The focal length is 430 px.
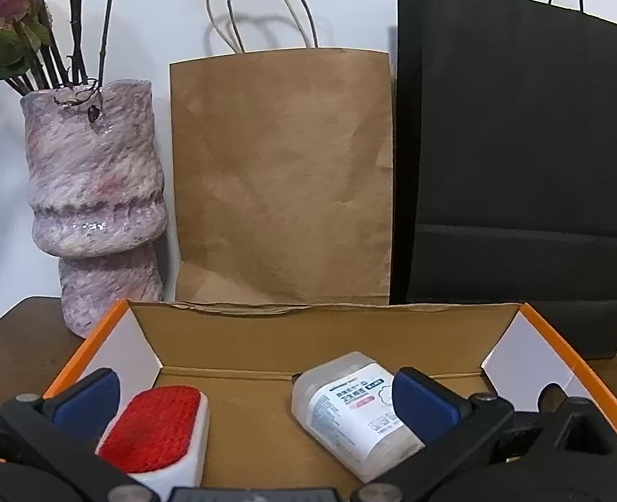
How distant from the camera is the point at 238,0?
1.201 ft

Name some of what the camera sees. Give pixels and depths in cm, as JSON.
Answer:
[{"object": "red-and-white scrubber", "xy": [154, 431], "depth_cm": 19.7}, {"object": "open cardboard box", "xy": [316, 335], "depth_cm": 32.2}, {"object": "black paper bag", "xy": [525, 153], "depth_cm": 30.9}, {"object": "brown paper bag", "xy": [279, 176], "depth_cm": 36.0}, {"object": "white label", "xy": [354, 408], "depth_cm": 24.0}]

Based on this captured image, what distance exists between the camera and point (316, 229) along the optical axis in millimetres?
364

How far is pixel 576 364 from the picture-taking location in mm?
239

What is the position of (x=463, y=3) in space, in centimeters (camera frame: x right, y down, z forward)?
(12.6, -19.2, 27.9)

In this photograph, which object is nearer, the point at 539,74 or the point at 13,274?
the point at 539,74

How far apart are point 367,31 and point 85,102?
0.877ft

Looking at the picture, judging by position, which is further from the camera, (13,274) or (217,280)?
(13,274)

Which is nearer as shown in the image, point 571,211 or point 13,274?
point 571,211

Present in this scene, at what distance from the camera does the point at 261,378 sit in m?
0.331

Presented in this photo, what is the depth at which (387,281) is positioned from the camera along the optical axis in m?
0.373

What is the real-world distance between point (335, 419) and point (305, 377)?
3.9 centimetres

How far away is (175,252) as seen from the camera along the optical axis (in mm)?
446

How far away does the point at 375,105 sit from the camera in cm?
34.7

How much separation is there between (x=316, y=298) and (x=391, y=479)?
0.310 meters

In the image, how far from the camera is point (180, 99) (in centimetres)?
36.9

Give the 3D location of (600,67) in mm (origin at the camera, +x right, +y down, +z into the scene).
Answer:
(257, -158, 281)

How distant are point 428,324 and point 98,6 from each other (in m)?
0.448
